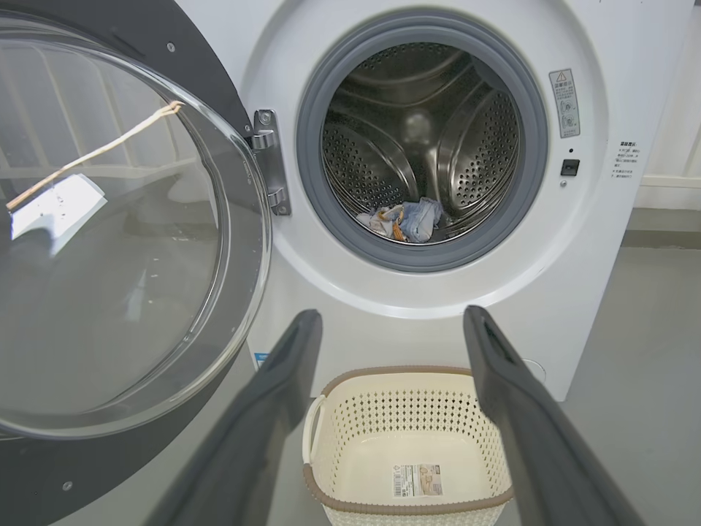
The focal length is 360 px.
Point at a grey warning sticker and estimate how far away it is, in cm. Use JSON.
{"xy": [566, 102], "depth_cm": 42.7}
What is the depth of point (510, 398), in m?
0.074
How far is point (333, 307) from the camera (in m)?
0.565
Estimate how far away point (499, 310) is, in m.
0.561
